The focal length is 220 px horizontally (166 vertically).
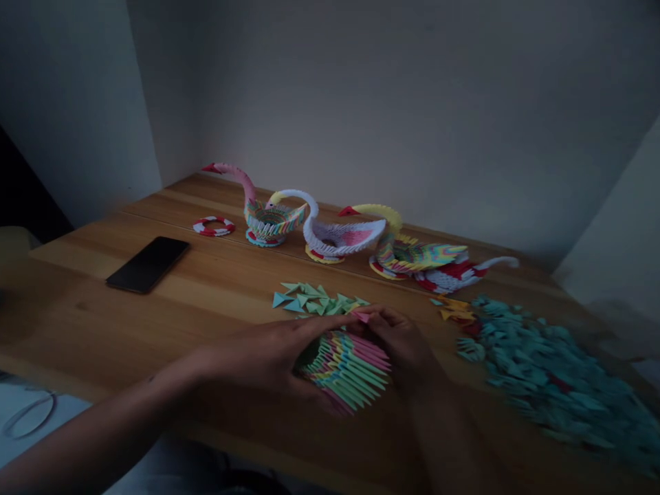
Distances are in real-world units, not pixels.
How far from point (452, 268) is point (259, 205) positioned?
455 mm

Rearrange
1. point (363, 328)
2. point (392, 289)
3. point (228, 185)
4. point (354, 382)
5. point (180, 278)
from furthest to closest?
point (228, 185) → point (392, 289) → point (180, 278) → point (363, 328) → point (354, 382)

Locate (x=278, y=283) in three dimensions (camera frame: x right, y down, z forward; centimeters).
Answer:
(-10.1, 9.6, 42.5)

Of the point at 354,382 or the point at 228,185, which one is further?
the point at 228,185

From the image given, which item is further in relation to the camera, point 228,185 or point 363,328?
point 228,185

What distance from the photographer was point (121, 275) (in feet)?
0.95

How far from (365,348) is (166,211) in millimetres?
580

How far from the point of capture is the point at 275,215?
20.59 inches

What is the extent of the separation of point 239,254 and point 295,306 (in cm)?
19.0

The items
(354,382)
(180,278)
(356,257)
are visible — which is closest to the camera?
(354,382)

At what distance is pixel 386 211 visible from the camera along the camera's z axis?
44.7 cm

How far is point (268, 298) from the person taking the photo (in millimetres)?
384

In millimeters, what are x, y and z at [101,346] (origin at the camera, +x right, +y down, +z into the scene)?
(-286, 171, 206)

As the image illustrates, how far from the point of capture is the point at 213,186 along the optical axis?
0.64 meters

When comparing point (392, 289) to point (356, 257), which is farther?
point (356, 257)

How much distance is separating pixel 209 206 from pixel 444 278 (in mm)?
631

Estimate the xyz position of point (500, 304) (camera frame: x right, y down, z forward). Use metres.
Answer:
(0.348, 0.163, 0.600)

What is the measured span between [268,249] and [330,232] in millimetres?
160

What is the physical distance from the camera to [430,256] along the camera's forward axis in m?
0.55

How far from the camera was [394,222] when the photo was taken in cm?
47.3

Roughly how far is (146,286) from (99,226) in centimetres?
25.9

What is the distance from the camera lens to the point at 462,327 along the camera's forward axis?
1.660 feet

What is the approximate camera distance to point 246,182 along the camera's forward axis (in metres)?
0.40
